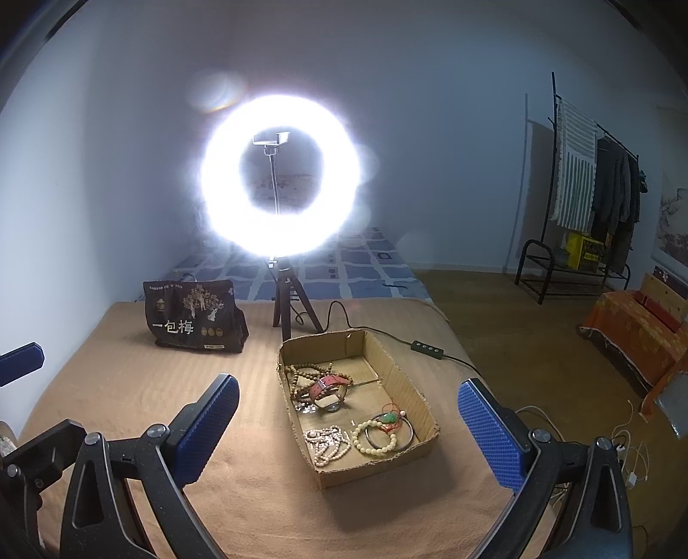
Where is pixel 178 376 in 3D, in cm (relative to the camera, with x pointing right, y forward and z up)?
(-32.7, 42.6, -15.2)

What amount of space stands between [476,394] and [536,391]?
1082 mm

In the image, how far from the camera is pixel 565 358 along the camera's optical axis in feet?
3.205

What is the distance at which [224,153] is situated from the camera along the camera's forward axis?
367mm

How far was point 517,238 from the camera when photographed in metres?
1.829

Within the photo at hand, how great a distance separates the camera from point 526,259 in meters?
1.876

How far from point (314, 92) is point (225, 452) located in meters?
1.803

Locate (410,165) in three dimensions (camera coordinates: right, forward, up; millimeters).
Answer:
(421, 1558, 885)

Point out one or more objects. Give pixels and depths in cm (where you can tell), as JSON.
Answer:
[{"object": "cream bead bracelet", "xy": [374, 438]}, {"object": "open cardboard tray", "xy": [379, 466], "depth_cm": 26.7}, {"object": "red watch", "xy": [328, 385], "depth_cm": 36.8}, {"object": "white bead strand", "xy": [326, 443]}]

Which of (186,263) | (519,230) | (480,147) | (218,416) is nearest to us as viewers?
(218,416)

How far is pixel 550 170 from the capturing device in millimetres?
1544

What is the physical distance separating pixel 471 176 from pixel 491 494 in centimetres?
190.4

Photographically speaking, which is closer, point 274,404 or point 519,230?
point 274,404

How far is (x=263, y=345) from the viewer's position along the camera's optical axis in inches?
21.38

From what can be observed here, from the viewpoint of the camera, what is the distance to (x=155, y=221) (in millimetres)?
815

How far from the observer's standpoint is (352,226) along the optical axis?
1666mm

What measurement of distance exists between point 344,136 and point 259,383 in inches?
17.31

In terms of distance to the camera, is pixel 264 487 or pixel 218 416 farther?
pixel 264 487
